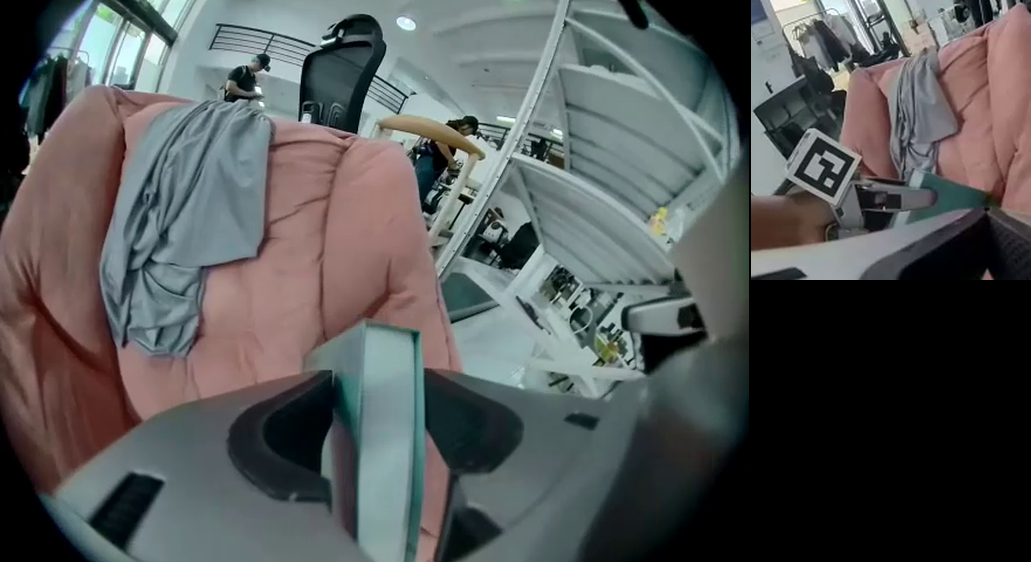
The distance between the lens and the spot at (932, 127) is 22.1 inches.
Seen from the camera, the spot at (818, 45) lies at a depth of 119.2 inches.
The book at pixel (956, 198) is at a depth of 12.3 inches.
